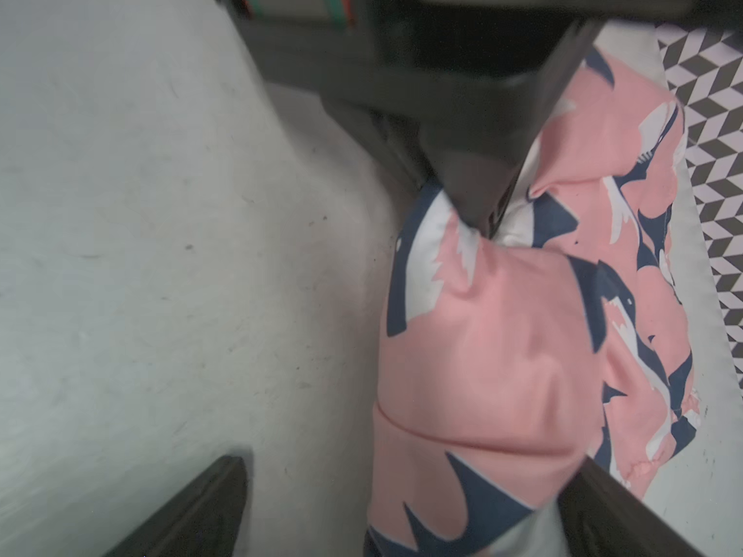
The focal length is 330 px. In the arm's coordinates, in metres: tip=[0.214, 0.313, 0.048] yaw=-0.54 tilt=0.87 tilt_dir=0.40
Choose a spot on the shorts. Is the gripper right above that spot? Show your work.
Shorts: pixel (497, 351)
Spot straight below the gripper: (383, 461)
Offset right in the image ≈ 0.007 m
Offset up in the image ≈ 0.030 m
Image right, in the arm's axes = (cos(yaw), sin(yaw)) = (cos(-0.54), sin(-0.54)) = (0.858, -0.514)
Image up, in the arm's axes = (-sin(yaw), cos(yaw)) = (0.514, 0.858)
Move = offset right · image right + offset up · image up = 0.007 · (0.858, -0.514) + 0.030 · (0.514, 0.858) = (0.021, 0.022) m
New position = tip + move = (0.214, 0.313) + (0.021, 0.022) = (0.235, 0.335) m
Length of the move = √(0.021² + 0.022²) = 0.030 m
Lined up (within 0.02 m)? 0.030 ≥ 0.02, so no
